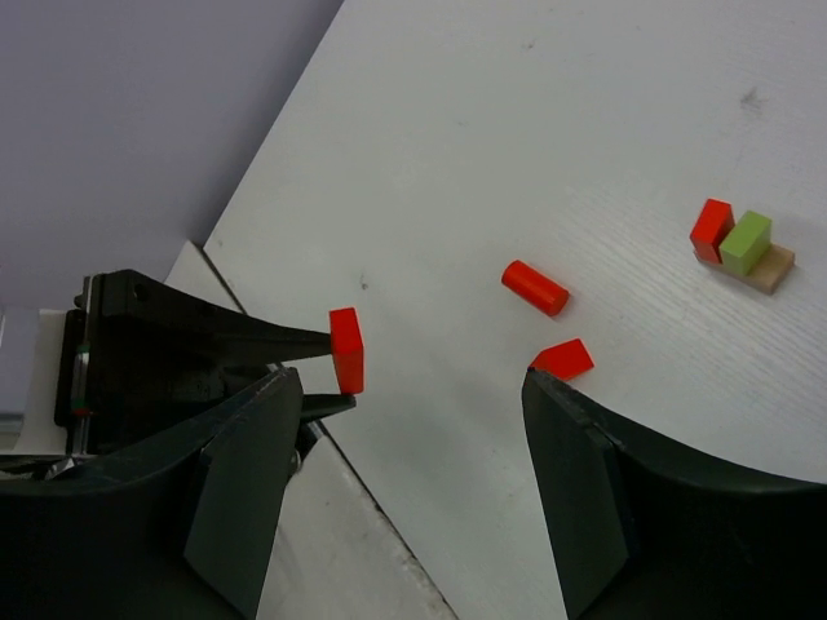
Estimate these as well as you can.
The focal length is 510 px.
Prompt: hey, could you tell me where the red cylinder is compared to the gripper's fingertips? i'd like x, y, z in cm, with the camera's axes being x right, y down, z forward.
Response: (10.1, -3.4, 24.2)

